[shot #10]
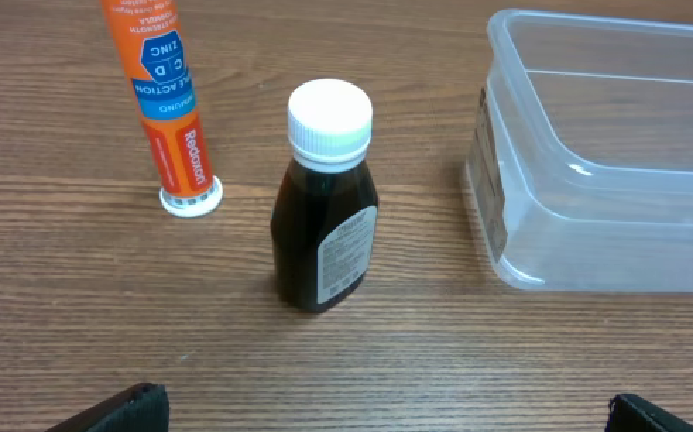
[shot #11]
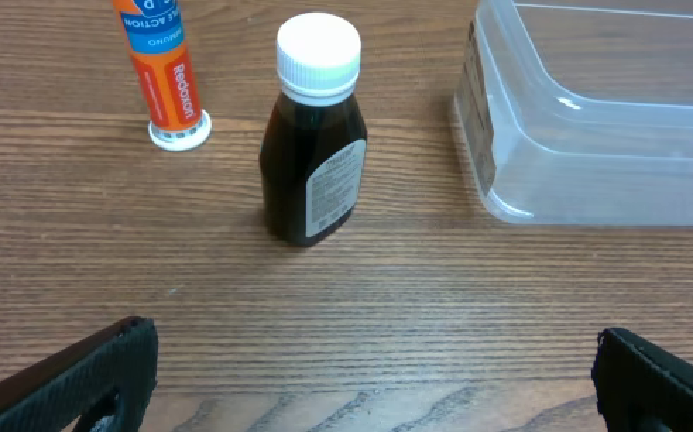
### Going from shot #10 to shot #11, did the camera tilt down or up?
down

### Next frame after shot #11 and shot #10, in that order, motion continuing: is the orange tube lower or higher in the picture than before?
lower

